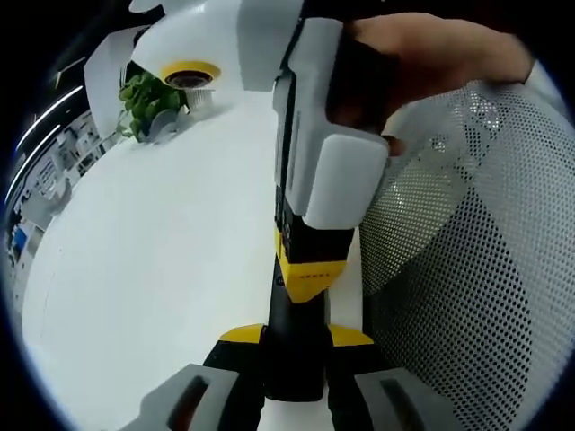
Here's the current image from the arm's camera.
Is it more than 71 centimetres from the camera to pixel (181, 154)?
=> no
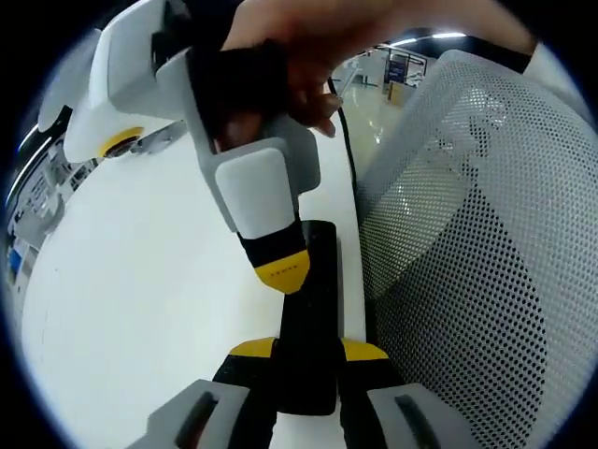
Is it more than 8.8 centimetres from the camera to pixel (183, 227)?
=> yes
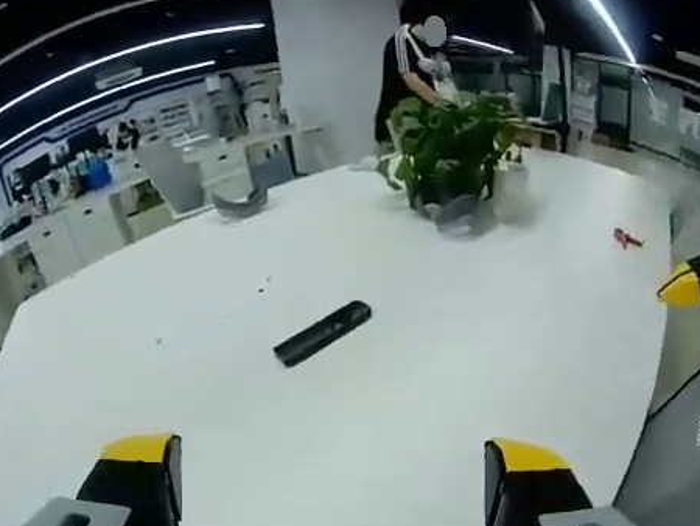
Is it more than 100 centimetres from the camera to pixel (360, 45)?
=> yes
